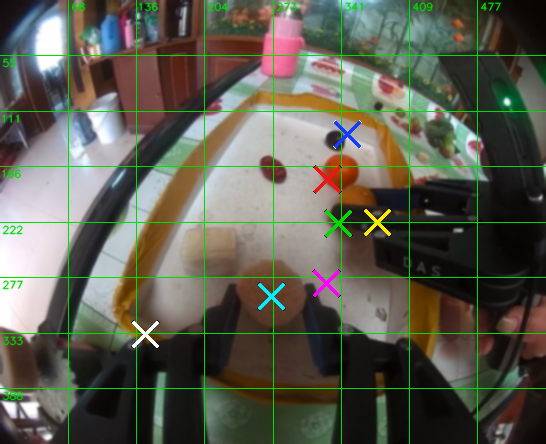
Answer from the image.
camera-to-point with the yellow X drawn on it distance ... 10.6 centimetres.
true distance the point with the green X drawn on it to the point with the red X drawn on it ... 5.6 centimetres.
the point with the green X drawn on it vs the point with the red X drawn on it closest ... The point with the green X drawn on it.
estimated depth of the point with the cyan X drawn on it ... 10.2 centimetres.
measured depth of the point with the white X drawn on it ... 8.5 centimetres.
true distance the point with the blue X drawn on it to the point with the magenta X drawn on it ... 21.5 centimetres.
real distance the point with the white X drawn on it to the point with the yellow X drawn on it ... 13.8 centimetres.
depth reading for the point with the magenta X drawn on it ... 14.8 centimetres.
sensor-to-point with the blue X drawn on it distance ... 25.2 centimetres.
